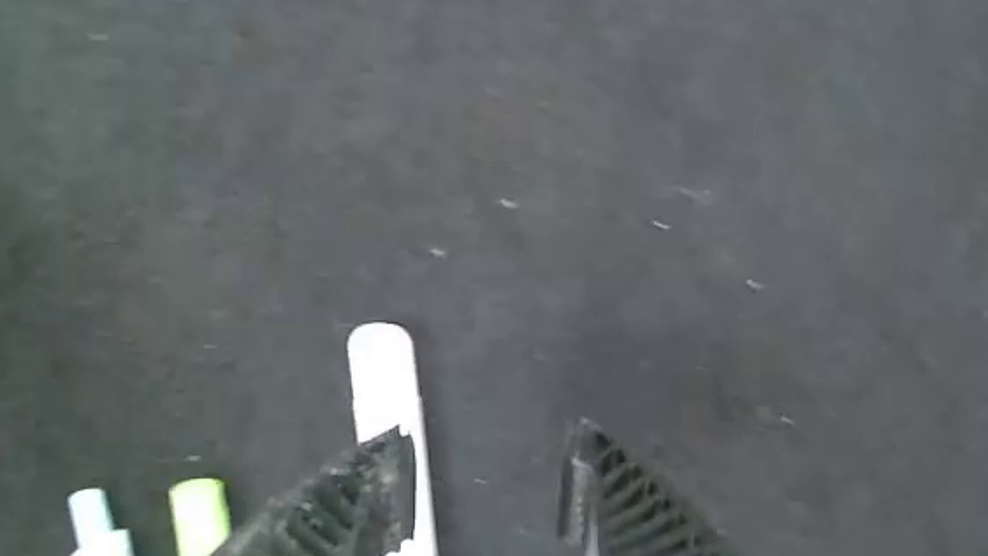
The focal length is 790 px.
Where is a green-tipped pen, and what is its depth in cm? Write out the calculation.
Pixel: (197, 518)
Opposite edges: (172, 530), (231, 521)
Size in pixels = √((231 − 172)² + (530 − 521)²) = 60 px
Physical size ≈ 1.2 cm
Distance = focal length × physical size / size in pixels = 790 × 1.2 / 60 = 15.8 cm
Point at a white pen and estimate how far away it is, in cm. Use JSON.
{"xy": [385, 384], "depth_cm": 16.4}
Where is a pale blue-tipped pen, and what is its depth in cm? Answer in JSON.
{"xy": [92, 551], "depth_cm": 16.8}
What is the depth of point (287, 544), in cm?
10.3
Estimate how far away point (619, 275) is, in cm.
16.8
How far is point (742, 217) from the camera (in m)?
0.167
